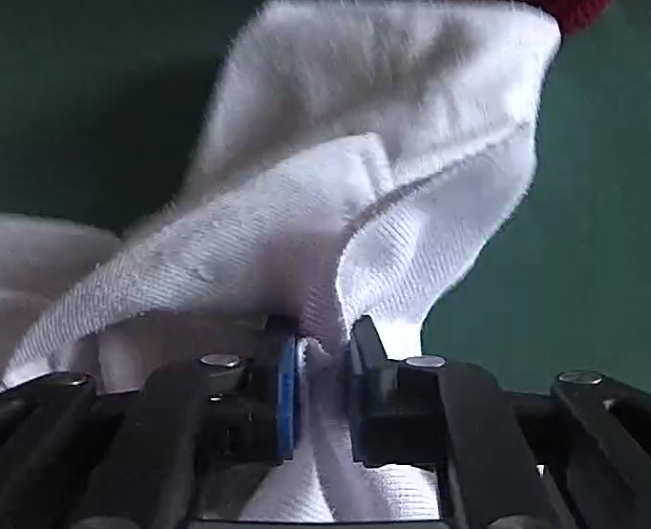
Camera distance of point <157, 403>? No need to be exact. I'd estimate 9 cm.
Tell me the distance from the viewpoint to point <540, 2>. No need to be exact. Around 32 cm.
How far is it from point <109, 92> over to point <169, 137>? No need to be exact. They're about 6 cm apart.
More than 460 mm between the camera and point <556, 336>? No.
